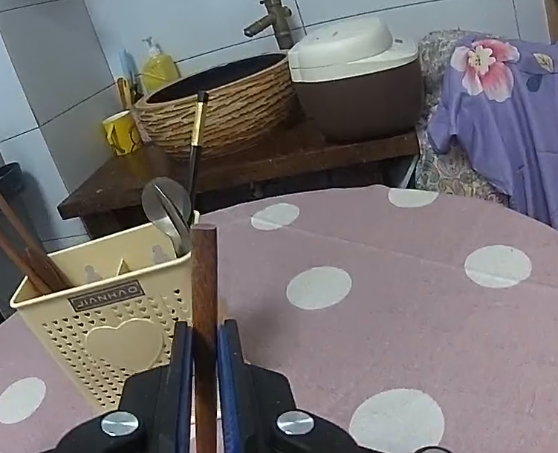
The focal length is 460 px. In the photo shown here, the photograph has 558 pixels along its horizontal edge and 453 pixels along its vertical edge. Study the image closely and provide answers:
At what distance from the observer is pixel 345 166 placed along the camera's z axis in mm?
847

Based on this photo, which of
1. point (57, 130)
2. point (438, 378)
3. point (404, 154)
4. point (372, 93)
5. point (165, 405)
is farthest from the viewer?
point (57, 130)

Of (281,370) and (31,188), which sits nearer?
(281,370)

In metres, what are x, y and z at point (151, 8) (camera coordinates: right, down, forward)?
(-0.342, -0.621, 1.154)

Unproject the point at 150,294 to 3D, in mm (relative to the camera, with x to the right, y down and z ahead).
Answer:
(-82, 44, 285)

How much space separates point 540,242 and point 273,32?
3.121ft

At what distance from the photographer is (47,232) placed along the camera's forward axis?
1105 mm

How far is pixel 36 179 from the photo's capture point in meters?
1.02

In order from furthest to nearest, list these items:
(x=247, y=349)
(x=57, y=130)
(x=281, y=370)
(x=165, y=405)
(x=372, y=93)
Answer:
(x=57, y=130) → (x=372, y=93) → (x=247, y=349) → (x=281, y=370) → (x=165, y=405)

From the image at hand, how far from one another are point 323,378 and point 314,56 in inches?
21.52

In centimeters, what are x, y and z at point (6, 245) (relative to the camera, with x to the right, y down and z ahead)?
(-20.6, 1.5, 30.4)

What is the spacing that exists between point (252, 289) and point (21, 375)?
0.955ft

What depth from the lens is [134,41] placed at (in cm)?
121.2

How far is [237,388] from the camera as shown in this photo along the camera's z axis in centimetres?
8.6

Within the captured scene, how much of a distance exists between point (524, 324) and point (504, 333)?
0.83 inches

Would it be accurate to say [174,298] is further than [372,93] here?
No

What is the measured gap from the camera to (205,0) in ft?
3.72

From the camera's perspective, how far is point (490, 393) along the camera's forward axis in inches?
11.82

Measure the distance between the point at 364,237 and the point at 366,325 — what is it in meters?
0.15

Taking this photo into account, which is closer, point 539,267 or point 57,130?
point 539,267

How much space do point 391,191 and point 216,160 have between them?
42.3cm

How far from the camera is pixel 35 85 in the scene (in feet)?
3.10

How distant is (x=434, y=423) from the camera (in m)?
0.29
